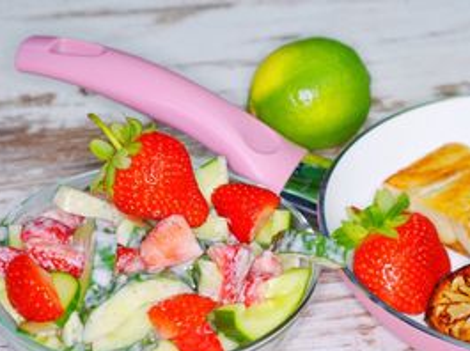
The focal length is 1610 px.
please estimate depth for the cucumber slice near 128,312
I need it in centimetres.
It's 62.0 cm away.
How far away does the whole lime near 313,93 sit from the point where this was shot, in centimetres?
It's about 76.1 cm away.
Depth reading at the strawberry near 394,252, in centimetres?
Estimated at 66.3 cm.
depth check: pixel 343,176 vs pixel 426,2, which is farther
It would be pixel 426,2.
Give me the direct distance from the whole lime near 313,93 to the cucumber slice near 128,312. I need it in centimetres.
Just about 18.4 cm.
